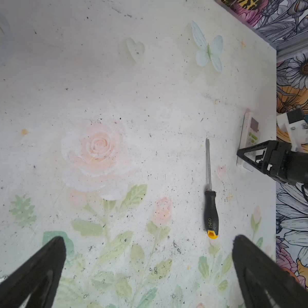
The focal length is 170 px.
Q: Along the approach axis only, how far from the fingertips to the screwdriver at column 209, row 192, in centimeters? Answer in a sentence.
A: The approach depth from the fingertips to the screwdriver at column 209, row 192 is about 21.8 cm.
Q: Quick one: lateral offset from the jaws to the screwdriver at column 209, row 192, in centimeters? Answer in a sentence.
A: The lateral shift required before the jaws line up with the screwdriver at column 209, row 192 is 12.7 cm right.
